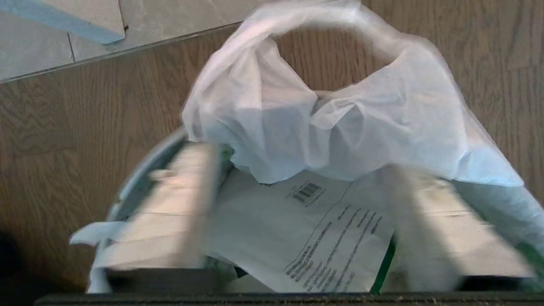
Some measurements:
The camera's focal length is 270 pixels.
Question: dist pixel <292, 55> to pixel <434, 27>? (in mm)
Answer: Straight line: 208 millimetres.

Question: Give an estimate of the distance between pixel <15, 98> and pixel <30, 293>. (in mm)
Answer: The distance is about 333 millimetres.

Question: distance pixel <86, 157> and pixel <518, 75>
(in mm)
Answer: Close to 691 millimetres.

